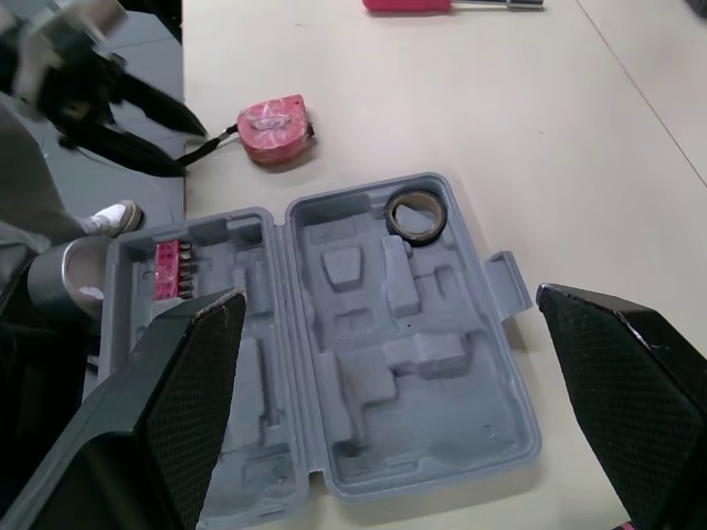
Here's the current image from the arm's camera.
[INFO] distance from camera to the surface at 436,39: 40.4cm
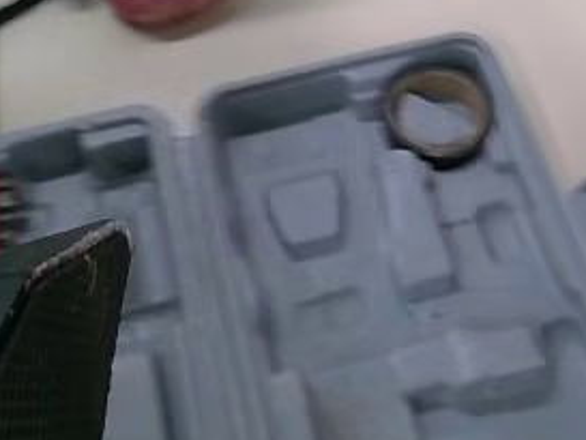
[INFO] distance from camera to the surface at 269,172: 31.9cm
